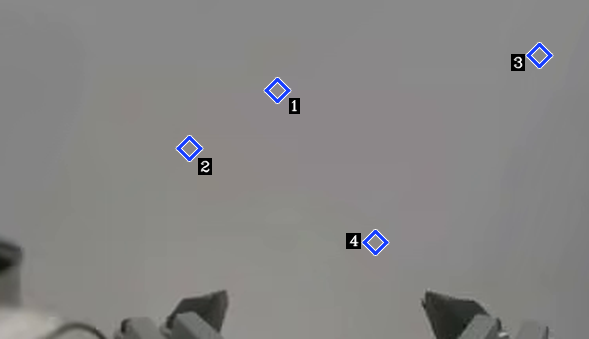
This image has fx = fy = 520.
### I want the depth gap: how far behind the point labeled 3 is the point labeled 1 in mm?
75

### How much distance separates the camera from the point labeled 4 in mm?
536

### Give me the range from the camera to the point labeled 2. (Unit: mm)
590

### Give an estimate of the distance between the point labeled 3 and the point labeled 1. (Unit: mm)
257

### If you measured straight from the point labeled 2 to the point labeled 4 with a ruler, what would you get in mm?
233

